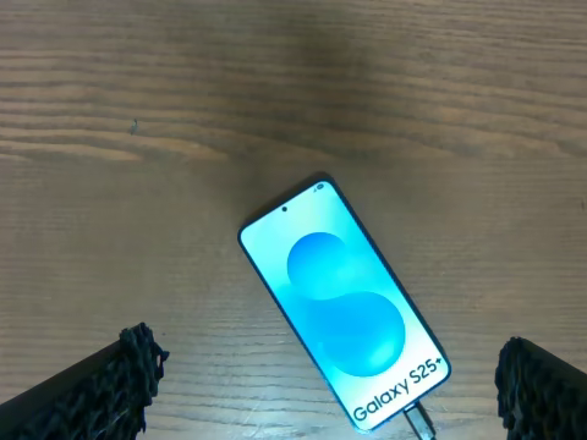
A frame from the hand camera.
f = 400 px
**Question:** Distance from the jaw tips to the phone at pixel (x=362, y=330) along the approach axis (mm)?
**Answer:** 130 mm.

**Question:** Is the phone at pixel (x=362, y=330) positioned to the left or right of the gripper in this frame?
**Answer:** I'm going with right.

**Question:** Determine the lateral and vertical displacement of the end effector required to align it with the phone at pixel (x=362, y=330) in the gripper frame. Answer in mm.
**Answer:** It's 23 mm right and 106 mm down in the gripper's frame.

